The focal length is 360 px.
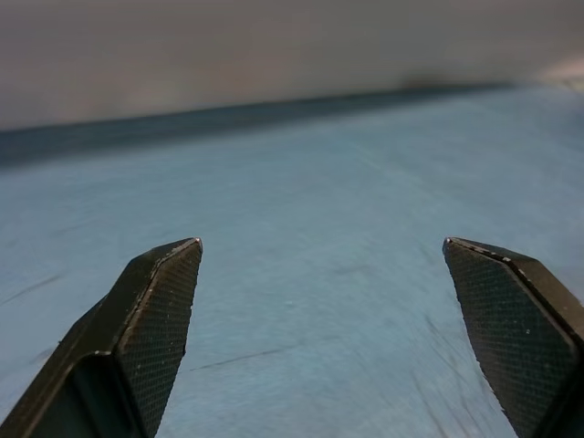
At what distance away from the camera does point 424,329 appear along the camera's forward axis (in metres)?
0.237

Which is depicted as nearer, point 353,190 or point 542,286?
point 542,286

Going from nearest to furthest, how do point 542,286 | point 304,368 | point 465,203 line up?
1. point 542,286
2. point 304,368
3. point 465,203

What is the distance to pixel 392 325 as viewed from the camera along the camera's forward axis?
240 millimetres

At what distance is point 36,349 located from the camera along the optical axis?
0.729ft

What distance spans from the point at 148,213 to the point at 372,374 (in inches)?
10.35

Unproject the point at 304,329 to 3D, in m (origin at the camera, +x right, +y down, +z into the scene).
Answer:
(0.009, 0.073, 0.237)

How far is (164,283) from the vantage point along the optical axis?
7.9cm

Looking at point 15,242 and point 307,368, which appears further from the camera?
point 15,242

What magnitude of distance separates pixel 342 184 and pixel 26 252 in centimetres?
31.5

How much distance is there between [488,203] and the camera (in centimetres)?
37.6

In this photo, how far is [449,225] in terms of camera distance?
34.1cm

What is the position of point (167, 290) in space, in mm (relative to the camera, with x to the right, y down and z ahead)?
(-28, 16, 81)

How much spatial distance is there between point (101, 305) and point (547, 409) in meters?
0.086

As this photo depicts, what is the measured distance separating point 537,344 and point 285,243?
25.6 cm

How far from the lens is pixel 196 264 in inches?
4.09

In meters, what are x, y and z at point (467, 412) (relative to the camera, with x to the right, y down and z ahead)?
(0.096, 0.106, 0.191)

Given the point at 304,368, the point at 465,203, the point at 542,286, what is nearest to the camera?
the point at 542,286

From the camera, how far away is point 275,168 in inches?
17.68

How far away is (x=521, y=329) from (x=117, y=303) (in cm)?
8.1

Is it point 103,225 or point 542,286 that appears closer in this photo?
point 542,286

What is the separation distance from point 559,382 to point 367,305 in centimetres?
19.6

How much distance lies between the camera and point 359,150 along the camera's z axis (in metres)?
0.505
